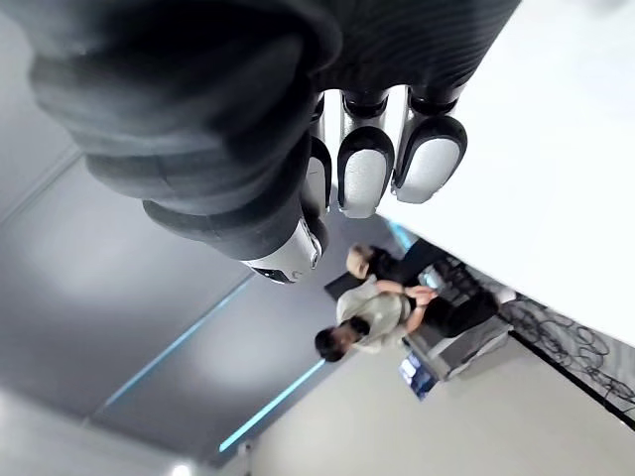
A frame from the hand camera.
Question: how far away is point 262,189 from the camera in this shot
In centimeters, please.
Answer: 7cm.

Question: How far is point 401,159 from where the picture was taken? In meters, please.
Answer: 0.12m.

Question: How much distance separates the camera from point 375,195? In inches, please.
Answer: 5in.

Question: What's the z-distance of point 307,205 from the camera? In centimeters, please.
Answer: 12cm.

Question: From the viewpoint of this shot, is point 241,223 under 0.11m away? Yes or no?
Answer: Yes.

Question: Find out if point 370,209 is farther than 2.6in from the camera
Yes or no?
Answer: Yes.

